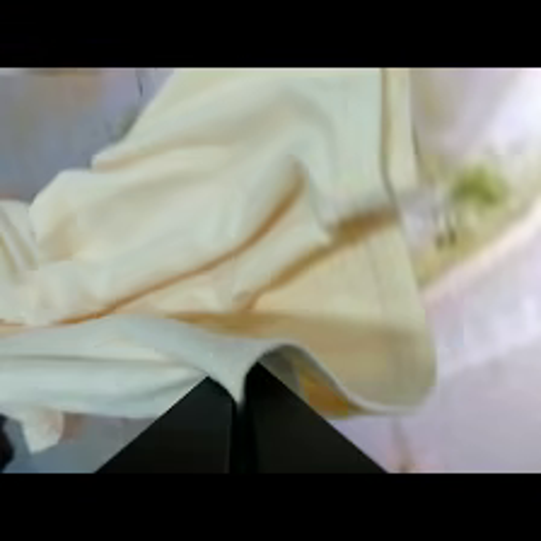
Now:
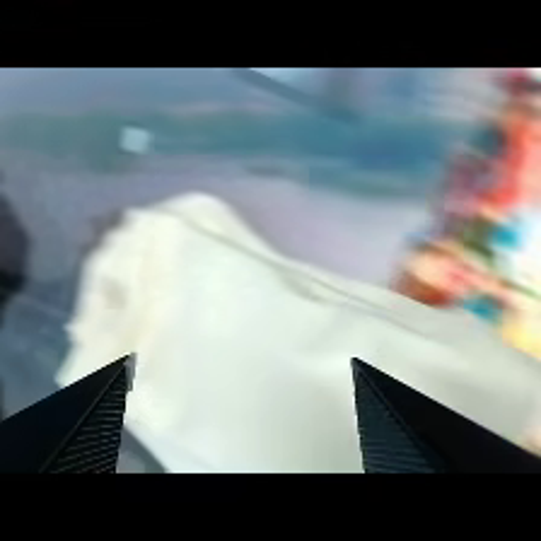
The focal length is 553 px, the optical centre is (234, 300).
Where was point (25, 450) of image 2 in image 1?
on the gripper
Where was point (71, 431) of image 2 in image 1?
on the gripper
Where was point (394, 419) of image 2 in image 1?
on the gripper
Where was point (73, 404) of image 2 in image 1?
on the gripper
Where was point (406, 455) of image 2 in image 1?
on the gripper
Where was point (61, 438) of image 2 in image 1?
on the gripper
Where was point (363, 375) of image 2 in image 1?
on the gripper
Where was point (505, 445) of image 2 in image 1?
on the gripper
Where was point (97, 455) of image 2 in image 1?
on the gripper
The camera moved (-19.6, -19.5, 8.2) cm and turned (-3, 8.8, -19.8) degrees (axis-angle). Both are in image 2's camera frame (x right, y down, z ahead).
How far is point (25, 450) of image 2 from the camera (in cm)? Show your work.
Same point in image 1: it moves with the camera, so can't triangulate
Depth ≈ 12.7 cm
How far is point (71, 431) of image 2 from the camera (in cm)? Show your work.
Same point in image 1: it moves with the camera, so can't triangulate
Depth ≈ 14.5 cm
